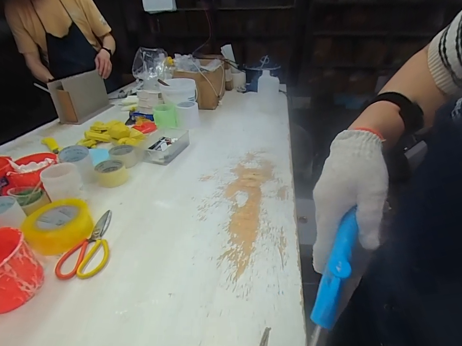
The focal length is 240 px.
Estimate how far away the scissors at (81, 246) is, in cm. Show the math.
Edges: (111, 214), (54, 272)
True size parallel to the image plane ≈ 19.3 cm
Size in the image = √((111 - 54)² + (272 - 214)²) = 81 px
Depth = focal length · true size / size in the image = 240 · 19.3 / 81 = 57.2 cm
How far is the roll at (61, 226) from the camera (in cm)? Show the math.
Edges: (26, 241), (89, 210)
True size parallel to the image plane ≈ 16.8 cm
Size in the image = √((89 - 26)² + (241 - 210)²) = 70 px
Depth = focal length · true size / size in the image = 240 · 16.8 / 70 = 57.6 cm
